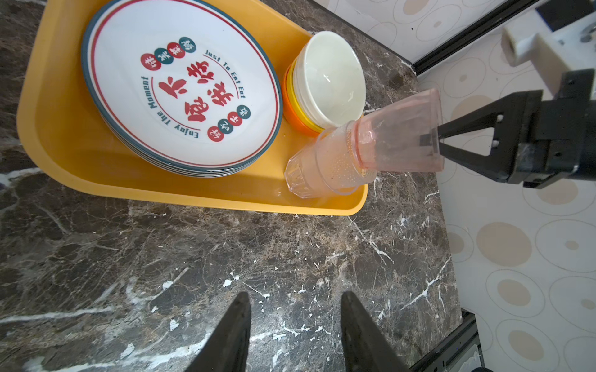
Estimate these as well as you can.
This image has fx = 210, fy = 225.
TCP delta to the pinkish cup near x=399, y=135 (millimeters; positive means right and down and forward) = +101, -39, +134
